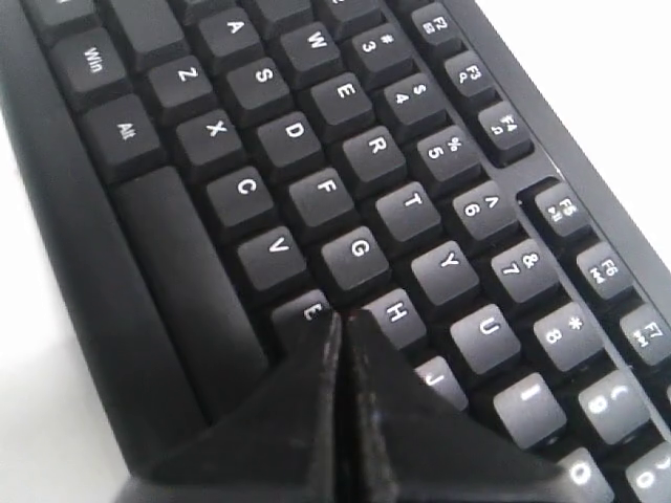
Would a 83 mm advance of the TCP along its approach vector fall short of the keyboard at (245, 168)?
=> No.
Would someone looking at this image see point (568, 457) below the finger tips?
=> Yes.
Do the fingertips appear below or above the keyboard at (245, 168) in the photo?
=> Below.
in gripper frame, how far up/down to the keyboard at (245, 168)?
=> Up 41 mm.
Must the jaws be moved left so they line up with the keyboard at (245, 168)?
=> Yes.
